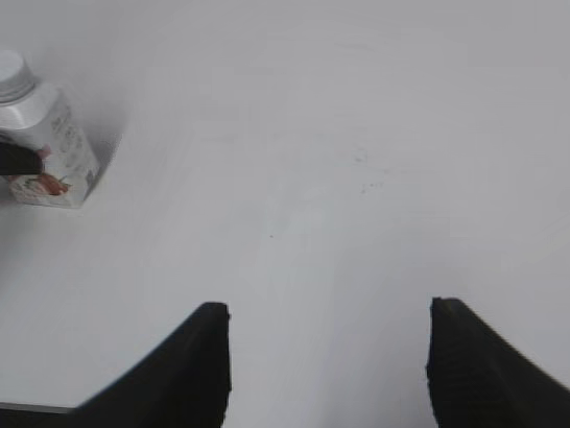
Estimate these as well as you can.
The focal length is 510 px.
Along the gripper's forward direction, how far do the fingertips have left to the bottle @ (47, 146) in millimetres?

292 mm

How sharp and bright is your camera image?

Slightly soft, with greyish, even lighting.

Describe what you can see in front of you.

A mostly bare, pale tabletop with a few small dark marks fills the view. A light-coloured container with a white screw cap and a printed label stands at the left edge, with something dark in front of it. Two dark gripper fingers reach in from the bottom.

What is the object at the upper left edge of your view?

It's a pale carton-like bottle with a white cap and a printed label.

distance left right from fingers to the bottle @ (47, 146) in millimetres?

left: 211 mm

